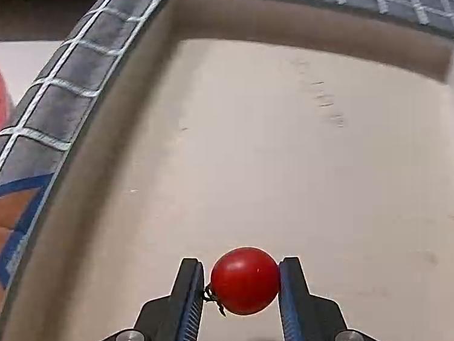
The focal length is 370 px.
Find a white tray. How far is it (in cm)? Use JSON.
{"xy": [329, 137], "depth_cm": 20.3}
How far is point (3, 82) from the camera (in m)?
0.516
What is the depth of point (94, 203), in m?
0.172
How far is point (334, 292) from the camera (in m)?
0.155
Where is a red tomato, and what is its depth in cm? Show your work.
Location: (245, 277)
Endpoints: (221, 304), (269, 256)
Span in the image = √((269 − 221)² + (304 − 256)²) = 68 px
True span ≈ 2.2 cm
Depth = focal length × true span / span in the image = 370 × 2.2 / 68 = 12.0 cm
